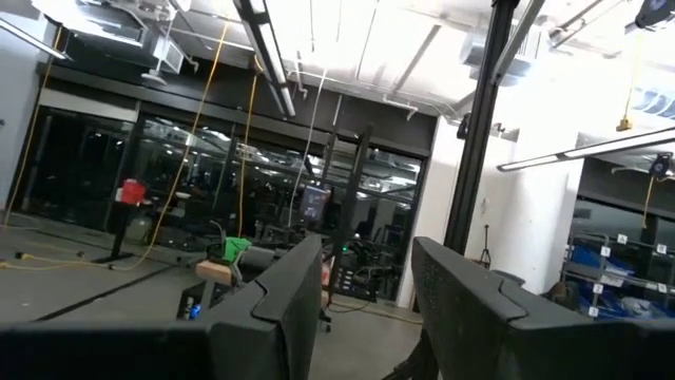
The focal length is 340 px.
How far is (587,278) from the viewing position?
4.17m

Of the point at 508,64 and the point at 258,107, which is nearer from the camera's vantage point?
the point at 508,64

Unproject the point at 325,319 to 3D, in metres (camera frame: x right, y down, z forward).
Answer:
(-0.155, 1.361, 3.690)

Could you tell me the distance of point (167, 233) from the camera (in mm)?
4701

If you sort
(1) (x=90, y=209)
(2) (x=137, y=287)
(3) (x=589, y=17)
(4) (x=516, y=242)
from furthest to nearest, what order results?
1. (1) (x=90, y=209)
2. (4) (x=516, y=242)
3. (2) (x=137, y=287)
4. (3) (x=589, y=17)

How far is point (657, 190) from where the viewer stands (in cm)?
488.5

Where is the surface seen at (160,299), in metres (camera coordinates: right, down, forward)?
(-1.793, 1.062, 3.402)

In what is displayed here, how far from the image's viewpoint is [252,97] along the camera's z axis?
4.94 meters

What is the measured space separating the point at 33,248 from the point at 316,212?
3.24 m

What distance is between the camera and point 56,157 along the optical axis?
4.81 metres

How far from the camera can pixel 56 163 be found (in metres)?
4.80

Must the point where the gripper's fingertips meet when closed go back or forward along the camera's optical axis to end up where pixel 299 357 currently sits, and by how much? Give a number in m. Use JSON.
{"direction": "back", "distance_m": 0.037}

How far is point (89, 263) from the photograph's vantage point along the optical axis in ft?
12.57

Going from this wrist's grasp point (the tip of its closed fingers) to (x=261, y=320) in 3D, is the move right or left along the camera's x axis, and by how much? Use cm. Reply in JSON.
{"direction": "left", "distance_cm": 2.3}

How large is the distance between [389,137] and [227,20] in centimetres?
263.0

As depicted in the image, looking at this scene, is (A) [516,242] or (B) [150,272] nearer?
(B) [150,272]

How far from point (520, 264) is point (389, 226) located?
179.5 centimetres

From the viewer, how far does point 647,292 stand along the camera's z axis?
410.0 centimetres

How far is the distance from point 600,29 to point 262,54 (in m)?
2.63

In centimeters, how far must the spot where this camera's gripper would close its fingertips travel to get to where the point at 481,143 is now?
65.4

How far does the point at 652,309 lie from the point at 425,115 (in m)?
3.73

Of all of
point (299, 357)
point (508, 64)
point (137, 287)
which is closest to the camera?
point (299, 357)

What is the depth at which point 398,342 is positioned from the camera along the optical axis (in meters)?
3.76

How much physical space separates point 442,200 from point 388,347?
222.7 cm

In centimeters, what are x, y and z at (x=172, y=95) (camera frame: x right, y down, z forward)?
(-241.5, -141.1, 490.5)

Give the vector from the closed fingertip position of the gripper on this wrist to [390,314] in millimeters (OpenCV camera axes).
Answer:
(690, 1635, 4569)

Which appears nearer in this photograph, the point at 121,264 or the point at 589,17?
the point at 589,17
